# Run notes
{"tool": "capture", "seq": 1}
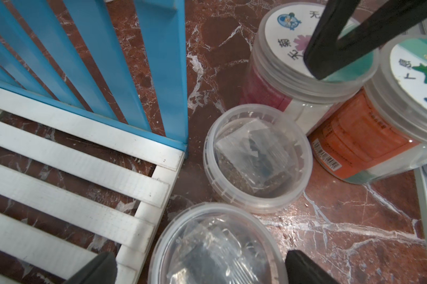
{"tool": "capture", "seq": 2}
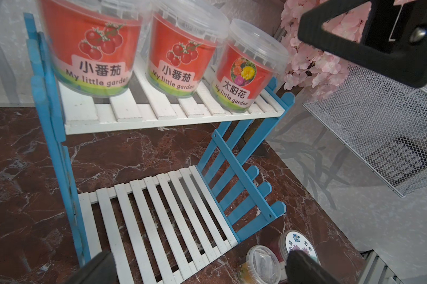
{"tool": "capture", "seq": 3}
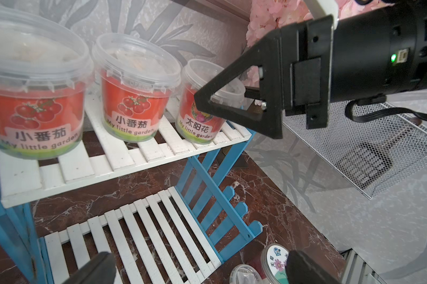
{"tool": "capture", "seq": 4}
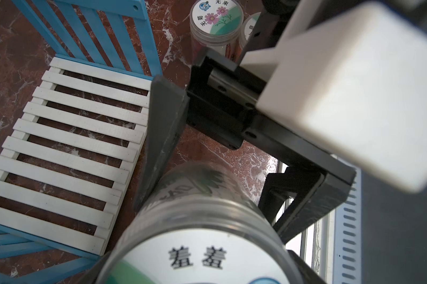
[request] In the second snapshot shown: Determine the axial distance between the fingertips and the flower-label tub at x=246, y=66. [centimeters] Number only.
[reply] 13.5
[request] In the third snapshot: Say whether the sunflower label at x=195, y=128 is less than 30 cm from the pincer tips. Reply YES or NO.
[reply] YES
